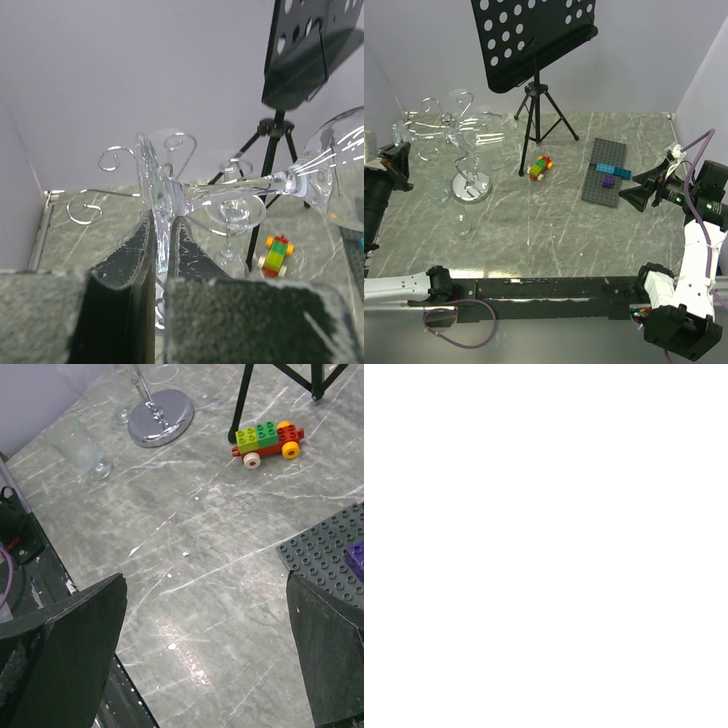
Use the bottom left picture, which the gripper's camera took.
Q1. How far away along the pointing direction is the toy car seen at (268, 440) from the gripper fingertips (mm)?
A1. Approximately 345 millimeters.

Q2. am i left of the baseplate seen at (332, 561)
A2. Yes

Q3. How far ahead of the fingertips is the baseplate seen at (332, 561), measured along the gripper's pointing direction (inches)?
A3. The baseplate seen at (332, 561): 5.7 inches.

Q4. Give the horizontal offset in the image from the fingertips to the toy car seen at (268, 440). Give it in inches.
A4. Just about 3.3 inches to the right.

